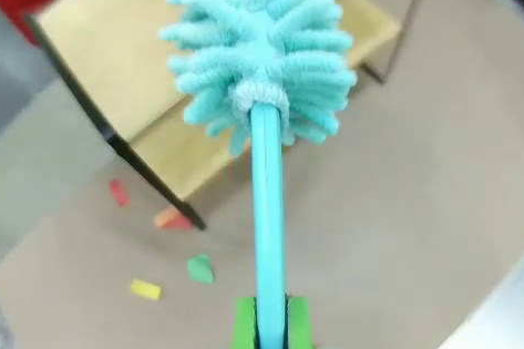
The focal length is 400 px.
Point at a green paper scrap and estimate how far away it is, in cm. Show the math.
Location: (199, 265)
Edges: (200, 254), (200, 281)
Span in the image = 281 - 254 = 27 px
Real span ≈ 4.3 cm
Depth = focal length × real span / span in the image = 400 × 4.3 / 27 = 63.7 cm
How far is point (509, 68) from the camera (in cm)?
66.8
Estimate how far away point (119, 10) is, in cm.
33.2
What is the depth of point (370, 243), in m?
0.605
